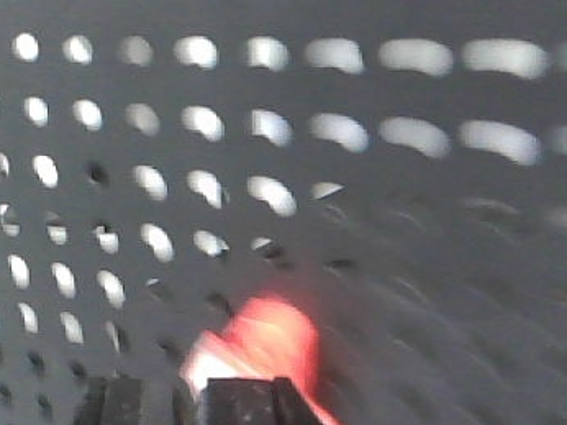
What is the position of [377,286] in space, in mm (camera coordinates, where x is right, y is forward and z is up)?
(20, 175, -16)

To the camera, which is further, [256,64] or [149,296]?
[149,296]

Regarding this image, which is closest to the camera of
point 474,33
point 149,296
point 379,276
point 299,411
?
point 299,411

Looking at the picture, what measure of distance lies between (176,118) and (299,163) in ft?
0.10

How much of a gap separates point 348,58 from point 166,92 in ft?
0.13

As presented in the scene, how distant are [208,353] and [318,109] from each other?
59 millimetres

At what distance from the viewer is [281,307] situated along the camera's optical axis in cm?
18.3

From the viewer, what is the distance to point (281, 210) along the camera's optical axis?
0.17 meters

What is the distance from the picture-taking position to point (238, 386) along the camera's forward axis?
10.9cm

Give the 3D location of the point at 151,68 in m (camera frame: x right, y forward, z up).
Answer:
(-0.028, 0.172, 0.031)

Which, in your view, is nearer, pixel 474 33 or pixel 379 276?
pixel 474 33

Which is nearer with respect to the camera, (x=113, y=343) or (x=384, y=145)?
(x=384, y=145)

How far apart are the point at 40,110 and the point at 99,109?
0.02m

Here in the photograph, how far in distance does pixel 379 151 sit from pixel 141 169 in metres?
0.06

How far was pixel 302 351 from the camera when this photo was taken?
181mm

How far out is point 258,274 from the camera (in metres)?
0.18

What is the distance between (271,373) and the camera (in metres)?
0.17

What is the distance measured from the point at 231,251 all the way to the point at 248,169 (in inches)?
0.84

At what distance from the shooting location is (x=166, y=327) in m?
0.20

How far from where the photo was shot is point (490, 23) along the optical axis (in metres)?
0.15

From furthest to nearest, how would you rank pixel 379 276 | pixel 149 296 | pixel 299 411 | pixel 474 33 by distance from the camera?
pixel 149 296 → pixel 379 276 → pixel 474 33 → pixel 299 411

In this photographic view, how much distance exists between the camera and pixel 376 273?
17.4 cm

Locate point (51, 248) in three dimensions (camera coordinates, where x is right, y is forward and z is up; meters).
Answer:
(-0.061, 0.207, -0.010)
